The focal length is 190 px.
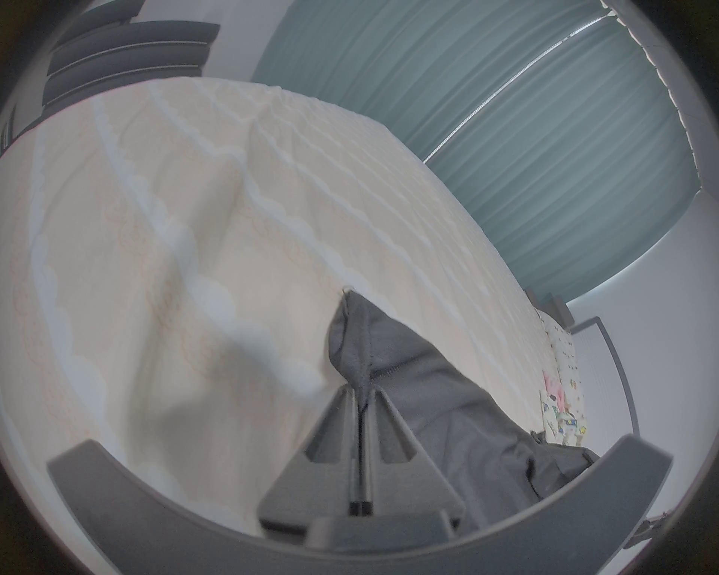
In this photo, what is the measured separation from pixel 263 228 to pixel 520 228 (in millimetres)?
1614

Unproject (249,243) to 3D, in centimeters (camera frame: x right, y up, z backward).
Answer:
(-6.4, 2.6, -10.5)

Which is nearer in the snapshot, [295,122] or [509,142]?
[295,122]

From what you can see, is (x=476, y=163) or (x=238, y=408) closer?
(x=238, y=408)

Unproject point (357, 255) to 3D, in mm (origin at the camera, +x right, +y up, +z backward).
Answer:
(-1, 27, -158)

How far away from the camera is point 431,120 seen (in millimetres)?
920

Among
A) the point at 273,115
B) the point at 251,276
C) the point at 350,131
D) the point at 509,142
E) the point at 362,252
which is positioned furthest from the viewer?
the point at 509,142

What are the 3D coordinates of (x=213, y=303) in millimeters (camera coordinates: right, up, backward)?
(-68, -7, -79)

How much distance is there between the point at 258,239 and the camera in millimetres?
111

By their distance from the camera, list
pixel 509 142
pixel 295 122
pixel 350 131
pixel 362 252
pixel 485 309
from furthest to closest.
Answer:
1. pixel 509 142
2. pixel 350 131
3. pixel 485 309
4. pixel 295 122
5. pixel 362 252

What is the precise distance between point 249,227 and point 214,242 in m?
0.027

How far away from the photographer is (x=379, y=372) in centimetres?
11.0

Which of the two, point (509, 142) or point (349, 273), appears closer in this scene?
point (349, 273)

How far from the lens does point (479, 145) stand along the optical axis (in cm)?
90.9

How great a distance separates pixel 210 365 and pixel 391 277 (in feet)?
0.480

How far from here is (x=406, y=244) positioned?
22.3 centimetres

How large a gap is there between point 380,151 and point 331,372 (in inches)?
19.95

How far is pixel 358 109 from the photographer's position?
0.999 meters

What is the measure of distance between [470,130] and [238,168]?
54.40 inches

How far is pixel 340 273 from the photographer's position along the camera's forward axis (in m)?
0.137

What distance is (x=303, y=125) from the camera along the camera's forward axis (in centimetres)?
24.8

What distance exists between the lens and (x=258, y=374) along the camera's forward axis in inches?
3.05

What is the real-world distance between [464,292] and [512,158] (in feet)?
4.236
